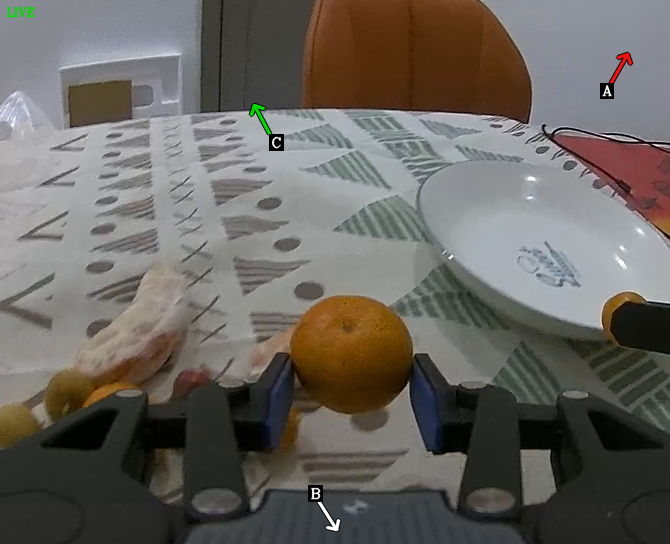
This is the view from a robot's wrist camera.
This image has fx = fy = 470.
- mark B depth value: 5 cm
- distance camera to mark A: 83 cm
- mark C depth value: 165 cm
